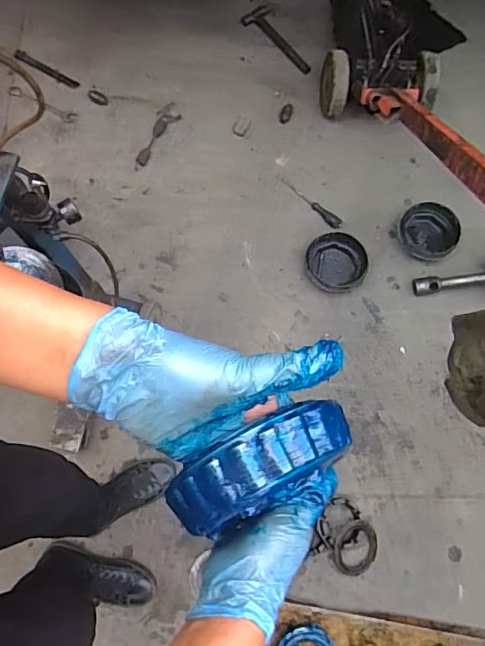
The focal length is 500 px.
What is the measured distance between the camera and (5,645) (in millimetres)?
531

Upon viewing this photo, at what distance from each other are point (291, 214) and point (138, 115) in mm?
562

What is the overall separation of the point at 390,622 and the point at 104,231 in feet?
3.981

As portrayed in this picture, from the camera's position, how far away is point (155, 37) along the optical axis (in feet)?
5.364

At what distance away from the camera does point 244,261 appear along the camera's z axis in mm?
1384

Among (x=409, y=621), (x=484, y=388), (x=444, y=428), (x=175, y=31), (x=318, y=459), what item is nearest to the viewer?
(x=318, y=459)

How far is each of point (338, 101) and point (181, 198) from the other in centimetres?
51.3

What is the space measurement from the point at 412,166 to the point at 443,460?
0.823 metres

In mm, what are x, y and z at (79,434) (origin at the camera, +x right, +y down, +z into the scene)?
(-383, 261, 1163)

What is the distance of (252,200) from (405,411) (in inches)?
28.18

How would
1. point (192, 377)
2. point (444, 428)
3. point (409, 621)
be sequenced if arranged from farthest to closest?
point (444, 428)
point (409, 621)
point (192, 377)

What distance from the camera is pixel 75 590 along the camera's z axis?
2.566 ft

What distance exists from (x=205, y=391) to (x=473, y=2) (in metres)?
1.949

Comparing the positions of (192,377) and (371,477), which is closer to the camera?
(192,377)

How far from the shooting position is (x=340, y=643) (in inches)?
43.91

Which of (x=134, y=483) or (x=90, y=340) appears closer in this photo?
(x=90, y=340)

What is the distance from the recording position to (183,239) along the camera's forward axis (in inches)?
54.59

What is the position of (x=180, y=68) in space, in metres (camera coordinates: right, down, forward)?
(-0.191, -0.788, 1.535)

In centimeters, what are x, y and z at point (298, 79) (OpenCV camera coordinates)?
(17.2, -75.4, 153.9)

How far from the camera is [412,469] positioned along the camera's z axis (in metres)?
1.229

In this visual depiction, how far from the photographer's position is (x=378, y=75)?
139.0cm

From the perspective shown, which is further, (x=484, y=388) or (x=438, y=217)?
(x=438, y=217)

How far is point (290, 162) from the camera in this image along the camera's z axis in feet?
4.840
